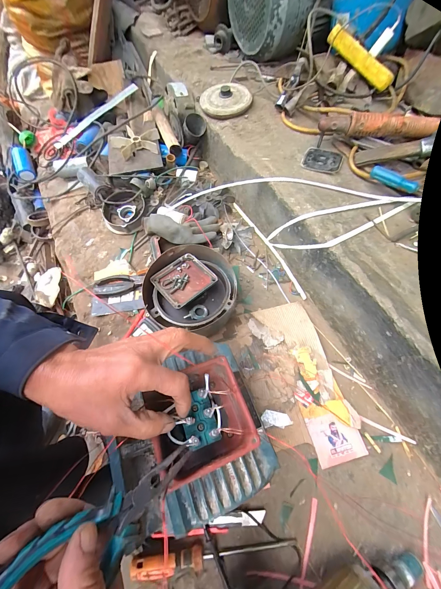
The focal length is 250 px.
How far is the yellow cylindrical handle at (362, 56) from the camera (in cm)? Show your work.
Edges: (330, 31), (389, 86)
Real span ≈ 18.8 cm
Span in the image = √((389 − 330)² + (86 − 31)²) = 81 px
Distance = focal length × real span ÷ span in the image = 250 × 18.8 ÷ 81 = 58.0 cm
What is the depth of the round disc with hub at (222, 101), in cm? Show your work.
Edges: (199, 100), (252, 100)
Real span ≈ 14.6 cm
Span in the image = 252 − 199 = 53 px
Distance = focal length × real span ÷ span in the image = 250 × 14.6 ÷ 53 = 68.9 cm
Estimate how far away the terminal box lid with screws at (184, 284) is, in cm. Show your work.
Edges: (162, 295), (205, 265)
Real span ≈ 11.4 cm
Span in the image = √((205 − 162)² + (295 − 265)²) = 52 px
Distance = focal length × real span ÷ span in the image = 250 × 11.4 ÷ 52 = 54.8 cm
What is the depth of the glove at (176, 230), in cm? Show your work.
Edges: (143, 227), (219, 230)
Real span ≈ 18.9 cm
Span in the image = √((219 − 143)² + (230 − 227)²) = 76 px
Distance = focal length × real span ÷ span in the image = 250 × 18.9 ÷ 76 = 62.2 cm
